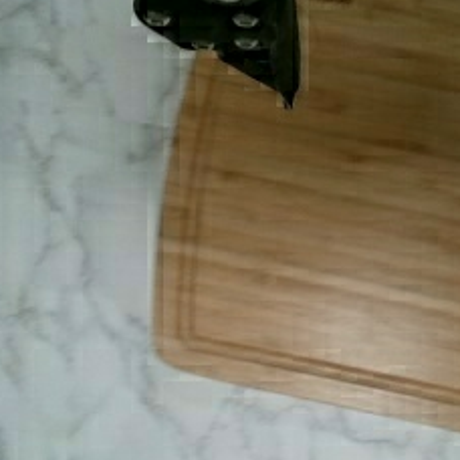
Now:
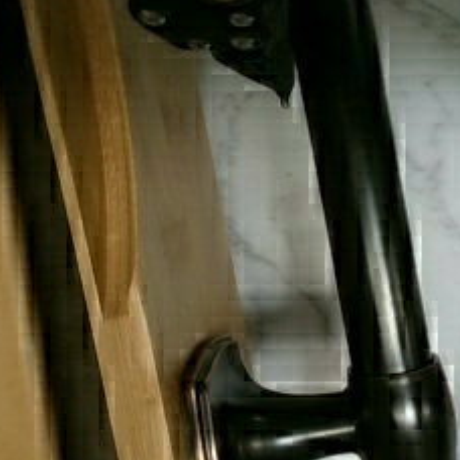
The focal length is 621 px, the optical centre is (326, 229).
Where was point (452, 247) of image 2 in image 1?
[43, 209]
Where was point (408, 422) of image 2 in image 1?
out of view
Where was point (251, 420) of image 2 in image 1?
out of view
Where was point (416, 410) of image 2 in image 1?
out of view
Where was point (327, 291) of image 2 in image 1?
out of view
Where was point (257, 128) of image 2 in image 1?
out of view
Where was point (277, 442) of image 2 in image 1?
out of view
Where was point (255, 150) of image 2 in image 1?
out of view
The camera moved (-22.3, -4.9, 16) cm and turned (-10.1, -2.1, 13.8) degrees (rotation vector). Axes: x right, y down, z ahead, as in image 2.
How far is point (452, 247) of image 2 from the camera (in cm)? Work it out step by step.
Match in image 1: (43, 209)
Lens distortion: small
With the camera's turn undone = (43, 209) rotated by (10.1, 2.1, -13.8) degrees = (57, 166)
Parallax in x = 57 - 452 = -395 px
Pixels from centre = 57 - 326 = -269 px
Depth = (focal length * move right - pixels from centre * move ahead) / parallax = (621 * (-22.3) - (-269) * 16) / (-395) = (-13848.3 - (-4304)) / (-395) = -9544.3 / (-395) = 24.2 cm
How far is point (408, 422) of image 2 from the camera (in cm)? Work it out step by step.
Match in image 1: out of view, so can't triangulate
Depth by eye ~ 14.5 cm
